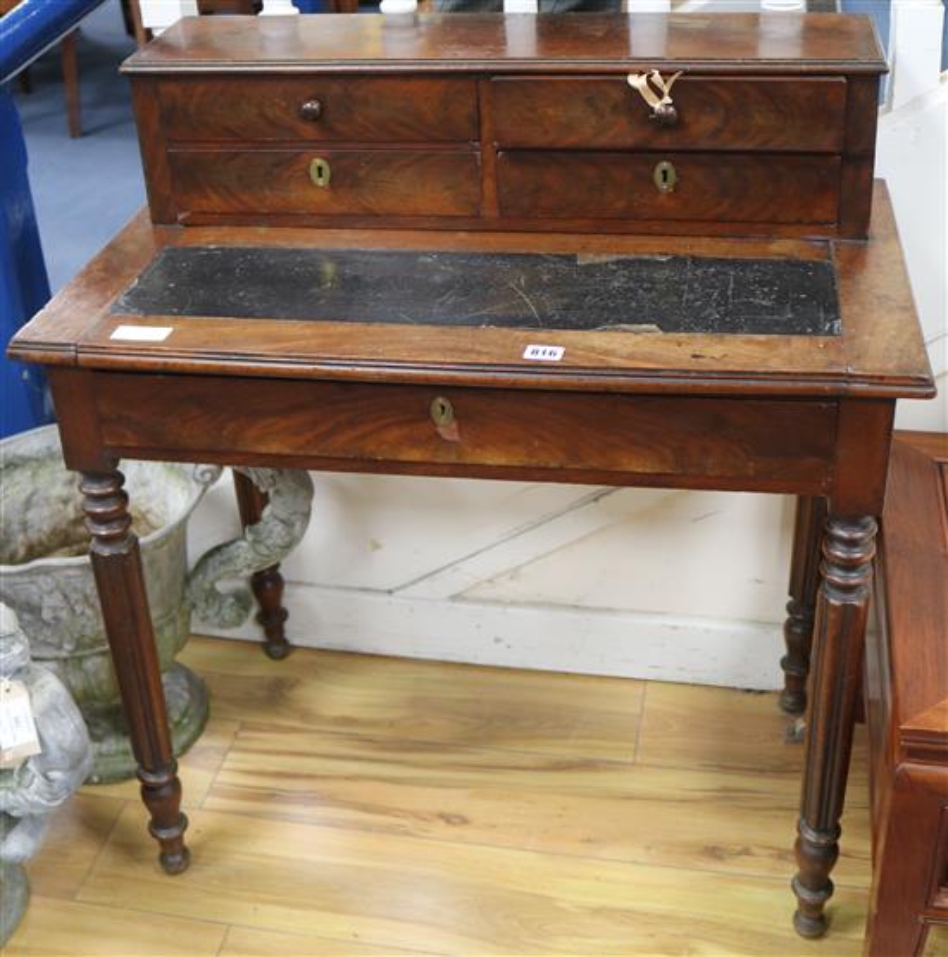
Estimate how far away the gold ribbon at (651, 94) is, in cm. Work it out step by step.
Endpoints: (626, 76), (681, 76)
Actual size ~ 6.1 cm
Size in pixels = 681 - 626 = 55 px
Focal length ~ 1530 px
Distance from the camera = focal length * actual size / size in pixels = 1530 * 6.1 / 55 = 169.7 cm
